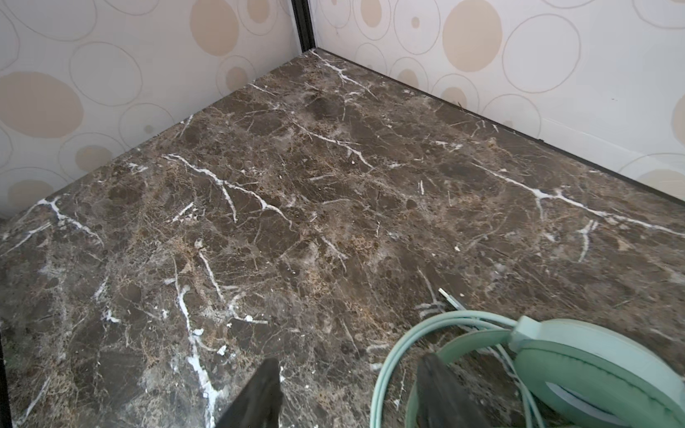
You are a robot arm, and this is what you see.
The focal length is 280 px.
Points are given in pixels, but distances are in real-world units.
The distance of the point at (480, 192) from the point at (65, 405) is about 21.3 in.
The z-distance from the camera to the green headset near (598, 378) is 7.1 in.
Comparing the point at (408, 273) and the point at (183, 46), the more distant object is the point at (183, 46).
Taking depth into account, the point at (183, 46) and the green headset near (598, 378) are 30.1 in apart.
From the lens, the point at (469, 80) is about 19.7 in away.
